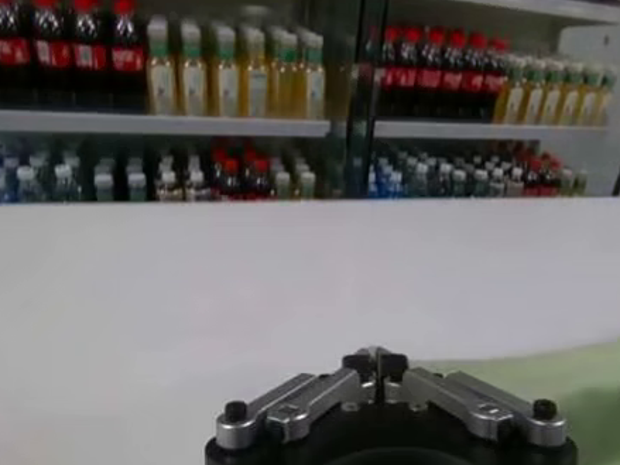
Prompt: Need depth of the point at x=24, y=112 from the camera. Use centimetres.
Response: 102.9 centimetres.

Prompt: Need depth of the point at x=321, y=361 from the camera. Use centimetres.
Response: 29.3 centimetres.

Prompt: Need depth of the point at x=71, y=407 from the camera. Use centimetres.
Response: 24.8 centimetres.

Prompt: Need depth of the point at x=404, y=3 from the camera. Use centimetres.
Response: 143.5 centimetres.

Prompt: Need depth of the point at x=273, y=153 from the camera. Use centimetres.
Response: 140.2 centimetres.

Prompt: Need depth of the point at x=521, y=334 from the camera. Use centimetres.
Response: 33.1 centimetres.

